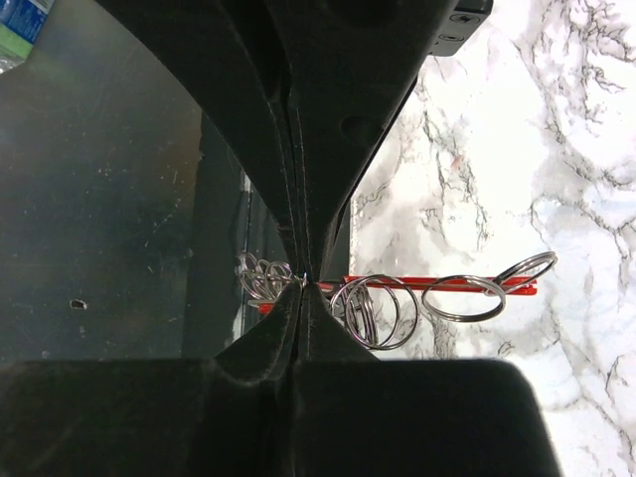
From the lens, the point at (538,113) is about 318 mm away.
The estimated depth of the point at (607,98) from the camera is 305 mm.
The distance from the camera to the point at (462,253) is 316 mm.
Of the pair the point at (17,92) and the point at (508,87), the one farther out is the point at (17,92).
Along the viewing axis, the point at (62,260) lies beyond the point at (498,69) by 101 mm.
